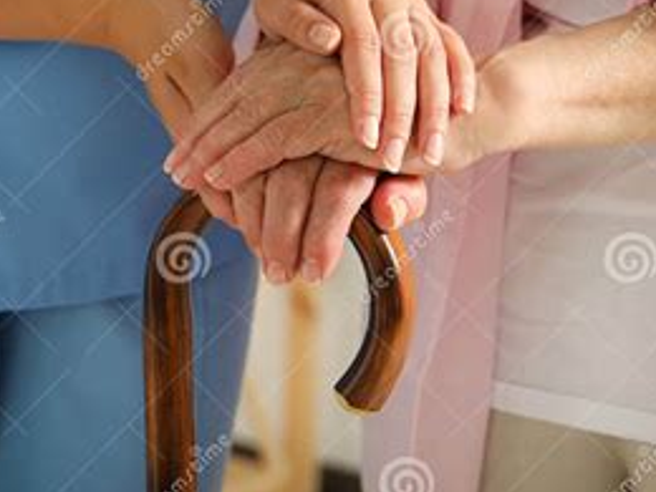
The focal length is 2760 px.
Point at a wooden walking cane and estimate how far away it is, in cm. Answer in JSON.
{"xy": [177, 349], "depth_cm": 129.0}
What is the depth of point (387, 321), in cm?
123.8
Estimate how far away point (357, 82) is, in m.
1.285
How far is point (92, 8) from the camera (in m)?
1.348
